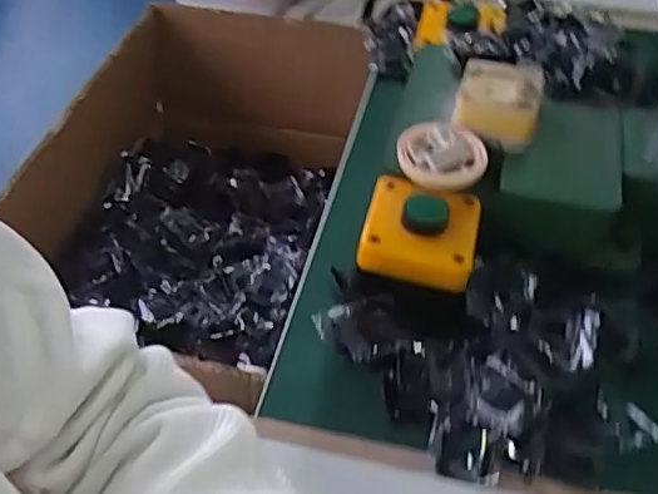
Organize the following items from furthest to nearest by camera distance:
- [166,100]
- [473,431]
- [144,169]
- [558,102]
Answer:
[166,100] > [144,169] > [558,102] > [473,431]

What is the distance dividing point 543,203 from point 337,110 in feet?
1.453

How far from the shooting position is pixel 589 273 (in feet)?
1.584

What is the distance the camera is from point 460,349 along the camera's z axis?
43.6 cm

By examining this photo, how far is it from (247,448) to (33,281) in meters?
0.120

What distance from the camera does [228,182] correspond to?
0.836 metres

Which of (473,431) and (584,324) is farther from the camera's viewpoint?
(584,324)

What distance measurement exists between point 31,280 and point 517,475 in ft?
0.870

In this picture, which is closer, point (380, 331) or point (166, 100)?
point (380, 331)

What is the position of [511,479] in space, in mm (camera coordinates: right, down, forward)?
(96, 123, 379)

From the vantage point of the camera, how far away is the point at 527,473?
1.264 ft

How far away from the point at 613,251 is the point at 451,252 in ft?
0.420

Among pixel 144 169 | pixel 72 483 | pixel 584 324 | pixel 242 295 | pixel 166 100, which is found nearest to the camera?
pixel 72 483

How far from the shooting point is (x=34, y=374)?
27.7 cm

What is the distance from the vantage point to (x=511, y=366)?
417 mm

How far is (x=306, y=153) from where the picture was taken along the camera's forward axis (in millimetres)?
880

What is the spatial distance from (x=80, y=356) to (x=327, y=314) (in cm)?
19.0

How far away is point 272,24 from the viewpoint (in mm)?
797

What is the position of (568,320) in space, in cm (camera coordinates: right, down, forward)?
(14.6, 4.5, 43.9)

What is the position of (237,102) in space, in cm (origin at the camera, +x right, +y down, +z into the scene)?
(-11.7, -18.5, 89.7)

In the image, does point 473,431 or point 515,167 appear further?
point 515,167

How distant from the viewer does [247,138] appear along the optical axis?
2.938 feet

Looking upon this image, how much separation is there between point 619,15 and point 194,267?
0.479 metres
